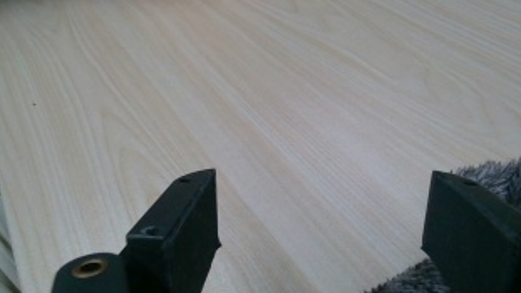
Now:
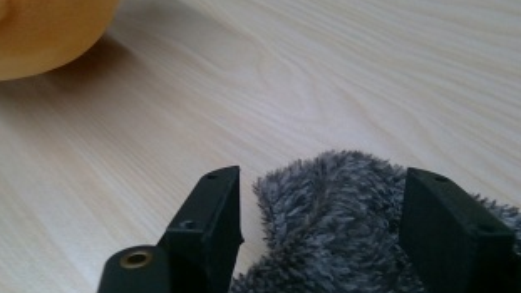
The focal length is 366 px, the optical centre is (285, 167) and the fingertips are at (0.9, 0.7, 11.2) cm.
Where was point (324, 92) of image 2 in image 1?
[494, 110]
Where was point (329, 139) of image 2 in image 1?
[503, 152]
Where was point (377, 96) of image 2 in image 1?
out of view
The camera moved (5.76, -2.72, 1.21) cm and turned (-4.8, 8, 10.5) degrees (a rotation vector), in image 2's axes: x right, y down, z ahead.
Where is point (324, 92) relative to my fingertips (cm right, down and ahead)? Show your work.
Match in image 1: (494, 110)
Lens distortion: small
Without the rotation = (494, 110) rotated by (4.8, -8, -10.5) degrees = (419, 52)
Parallax in x = 419 - 324 = 95 px
Pixels from centre = 419 - 285 = 134 px
Depth = (focal length · move right - pixels from centre · move ahead) / parallax = (366 · 5.76 - 134 · 1.21) / 95 = (2108.16 - 162.14) / 95 = 1946.02 / 95 = 20.5 cm
Right of the camera = (x - centre x) · depth / focal length = (324 - 285) · 20.5 / 366 = 2.2 cm
Down from the camera = (y - centre y) · depth / focal length = (92 - 167) · 20.5 / 366 = -4.2 cm
Offset = (right, down, depth) - fingertips = (2.2, -4.2, 20.5) - (0.9, 0.7, 11.2) = (1.3, -4.9, 9.3) cm
Between the fingers? no
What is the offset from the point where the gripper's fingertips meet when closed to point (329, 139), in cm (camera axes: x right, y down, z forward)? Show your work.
Match in image 1: (503, 152)
Lens distortion: small
Without the rotation = (503, 152) rotated by (4.8, -8, -10.5) degrees = (432, 90)
Parallax in x = 432 - 329 = 103 px
Pixels from centre = 432 - 285 = 147 px
Depth = (focal length · move right - pixels from centre · move ahead) / parallax = (366 · 5.76 - 147 · 1.21) / 103 = (2108.16 - 177.87) / 103 = 1930.29 / 103 = 18.7 cm
Right of the camera = (x - centre x) · depth / focal length = (329 - 285) · 18.7 / 366 = 2.2 cm
Down from the camera = (y - centre y) · depth / focal length = (139 - 167) · 18.7 / 366 = -1.4 cm
Offset = (right, down, depth) - fingertips = (2.2, -1.4, 18.7) - (0.9, 0.7, 11.2) = (1.3, -2.1, 7.5) cm
Between the fingers? no
